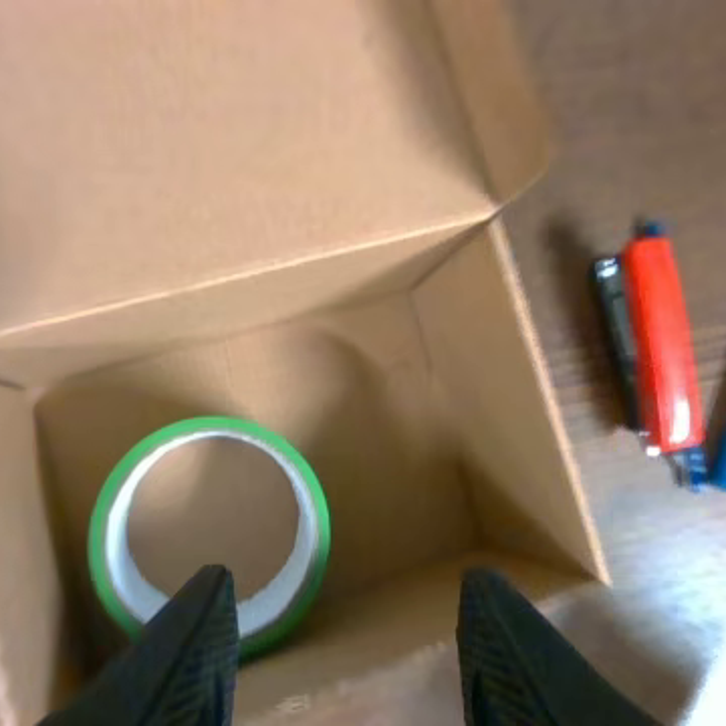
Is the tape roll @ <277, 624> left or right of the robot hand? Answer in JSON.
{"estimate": "left"}
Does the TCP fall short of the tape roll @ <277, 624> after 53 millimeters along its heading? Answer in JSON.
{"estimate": true}
